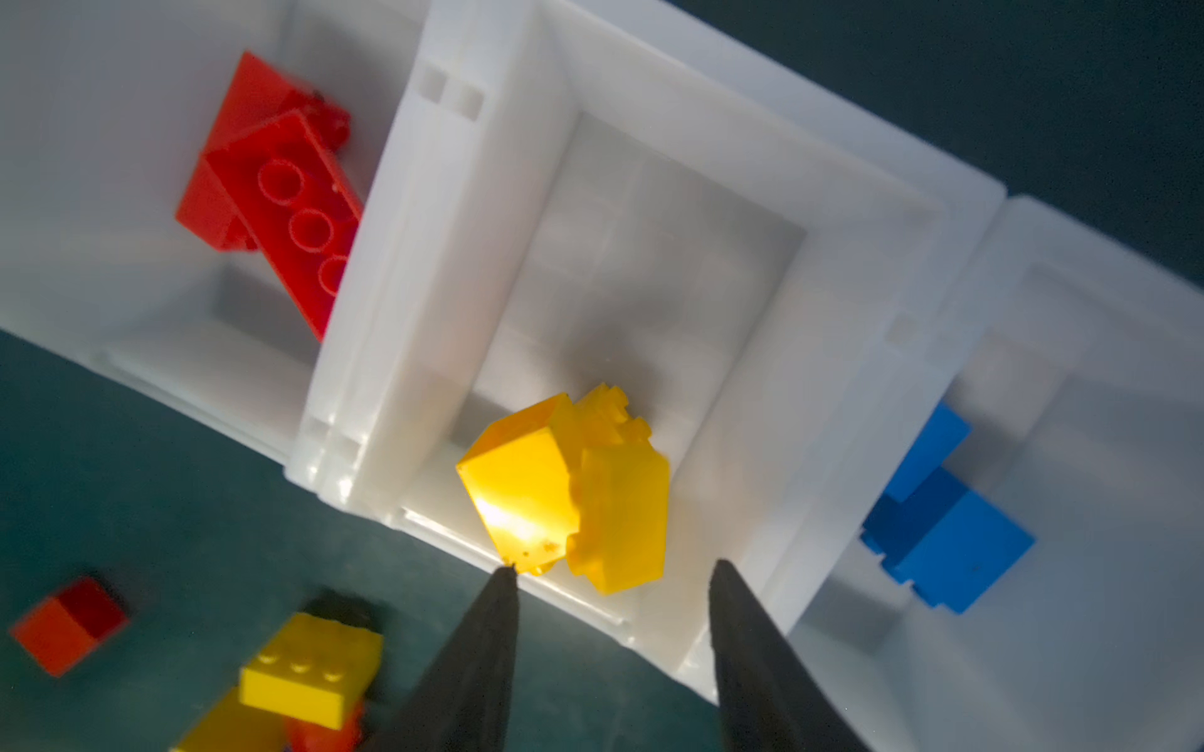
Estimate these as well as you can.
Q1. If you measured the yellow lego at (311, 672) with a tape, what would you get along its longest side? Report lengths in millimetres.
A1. about 52 mm

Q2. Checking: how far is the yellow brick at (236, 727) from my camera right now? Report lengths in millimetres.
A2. about 222 mm

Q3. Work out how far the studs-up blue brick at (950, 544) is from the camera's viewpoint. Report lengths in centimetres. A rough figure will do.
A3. about 15 cm

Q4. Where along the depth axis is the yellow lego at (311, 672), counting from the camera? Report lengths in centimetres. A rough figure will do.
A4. about 20 cm

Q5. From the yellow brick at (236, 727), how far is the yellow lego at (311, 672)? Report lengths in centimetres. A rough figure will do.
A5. about 8 cm

